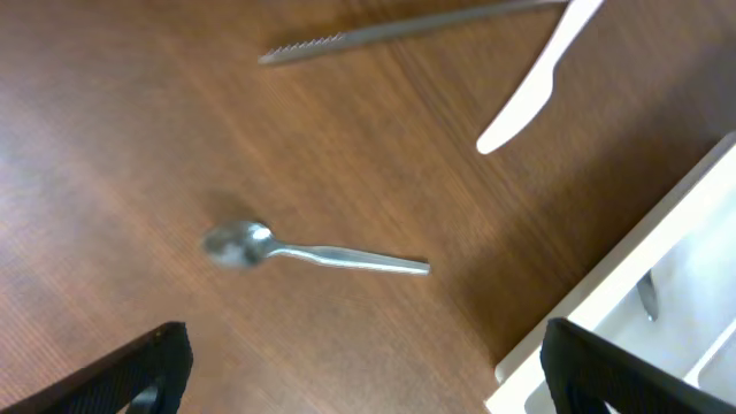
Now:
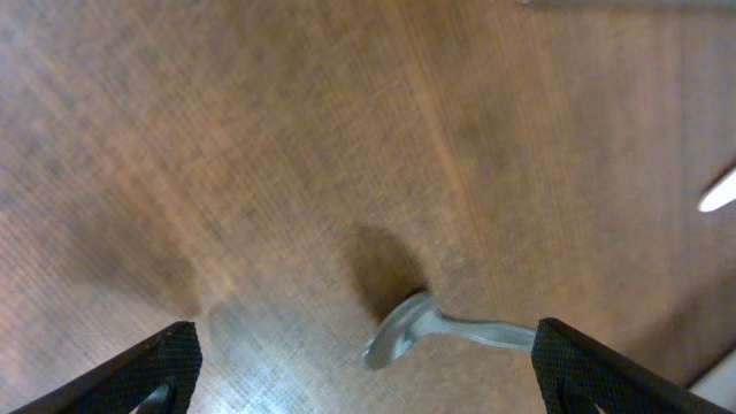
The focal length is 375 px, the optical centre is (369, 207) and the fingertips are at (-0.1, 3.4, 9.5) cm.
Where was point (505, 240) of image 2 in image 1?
[311, 190]
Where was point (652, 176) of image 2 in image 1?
[418, 136]
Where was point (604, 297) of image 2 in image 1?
[417, 224]
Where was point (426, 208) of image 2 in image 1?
[248, 177]
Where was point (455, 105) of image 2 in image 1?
[249, 121]
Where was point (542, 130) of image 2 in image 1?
[311, 123]
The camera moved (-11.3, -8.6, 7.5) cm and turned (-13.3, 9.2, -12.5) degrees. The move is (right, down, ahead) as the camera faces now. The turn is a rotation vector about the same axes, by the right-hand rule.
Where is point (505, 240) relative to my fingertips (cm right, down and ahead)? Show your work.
In image 1: (311, 190)
Lens distortion: small
With the camera's turn undone = (311, 190) rotated by (13.3, -9.2, 12.5) degrees = (259, 78)
Disparity in x = 259 - 505 = -246 px
Pixels from centre = 259 - 369 = -110 px
Depth = (focal length * move right - pixels from centre * move ahead) / disparity = (375 * (-11.3) - (-110) * 7.5) / (-246) = (-4237.5 - (-825)) / (-246) = -3412.5 / (-246) = 13.9 cm
Right of the camera = (x - centre x) * depth / focal length = (505 - 369) * 13.9 / 375 = 5.0 cm
Down from the camera = (y - centre y) * depth / focal length = (240 - 207) * 13.9 / 375 = 1.2 cm
From the fingertips = (right, down, depth) - fingertips = (5.0, 1.2, 13.9) - (-0.1, 3.4, 9.5) = (5.1, -2.2, 4.4) cm
Between the fingers? no
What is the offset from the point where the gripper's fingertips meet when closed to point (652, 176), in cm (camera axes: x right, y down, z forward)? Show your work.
In image 1: (418, 136)
Lens distortion: small
With the camera's turn undone = (418, 136) rotated by (13.3, -9.2, 12.5) degrees = (384, 49)
Disparity in x = 384 - 652 = -268 px
Pixels from centre = 384 - 369 = 15 px
Depth = (focal length * move right - pixels from centre * move ahead) / disparity = (375 * (-11.3) - 15 * 7.5) / (-268) = (-4237.5 - 112.5) / (-268) = -4350 / (-268) = 16.2 cm
Right of the camera: about 12.4 cm
Down from the camera: about -1.4 cm
From the fingertips = (right, down, depth) - fingertips = (12.4, -1.4, 16.2) - (-0.1, 3.4, 9.5) = (12.5, -4.8, 6.7) cm
Between the fingers? no
